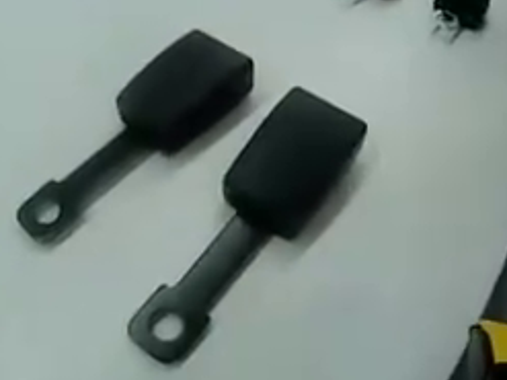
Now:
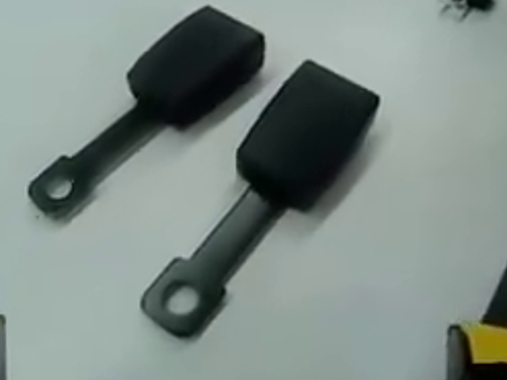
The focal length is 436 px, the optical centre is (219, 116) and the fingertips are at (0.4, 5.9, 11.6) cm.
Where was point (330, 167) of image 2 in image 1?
[315, 194]
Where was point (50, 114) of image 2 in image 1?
[38, 135]
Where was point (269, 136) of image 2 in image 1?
[256, 163]
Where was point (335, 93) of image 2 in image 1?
[323, 120]
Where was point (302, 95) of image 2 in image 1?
[290, 122]
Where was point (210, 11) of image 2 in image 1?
[199, 35]
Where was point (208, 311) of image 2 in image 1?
[193, 337]
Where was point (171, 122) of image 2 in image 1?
[159, 147]
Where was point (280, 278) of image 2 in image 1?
[265, 304]
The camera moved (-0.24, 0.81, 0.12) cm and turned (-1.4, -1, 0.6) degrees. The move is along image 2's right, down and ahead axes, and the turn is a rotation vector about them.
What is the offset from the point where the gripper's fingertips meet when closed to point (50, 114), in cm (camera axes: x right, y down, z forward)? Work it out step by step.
Match in image 1: (38, 135)
Lens distortion: too large to triangulate
Depth by eye ≈ 25.4 cm
Right of the camera ≈ -10.4 cm
Down from the camera ≈ -0.1 cm
Offset = (right, down, depth) − fingertips = (-10.4, -0.1, 25.4) − (0.4, 5.9, 11.6) = (-10.8, -6.0, 13.8) cm
Between the fingers? no
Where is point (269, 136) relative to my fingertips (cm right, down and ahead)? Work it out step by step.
Match in image 1: (256, 163)
Lens distortion: small
With the camera's turn undone = (256, 163) rotated by (1.4, 1, -0.6) degrees = (264, 152)
Parallax in y = 152 − 136 = 16 px
Pixels from centre = 152 − 116 = 36 px
Depth = (focal length × move down − pixels from centre × move ahead) / parallax = (436 × 0.81 − 36 × 0.12) / 16 = (353.16 − 4.32) / 16 = 348.84 / 16 = 21.8 cm
Right of the camera = (x − centre x) × depth / focal length = (269 − 219) × 21.8 / 436 = 2.5 cm
Down from the camera = (y − centre y) × depth / focal length = (136 − 116) × 21.8 / 436 = 1.0 cm
Offset = (right, down, depth) − fingertips = (2.5, 1.0, 21.8) − (0.4, 5.9, 11.6) = (2.1, -4.9, 10.2) cm
Between the fingers? no
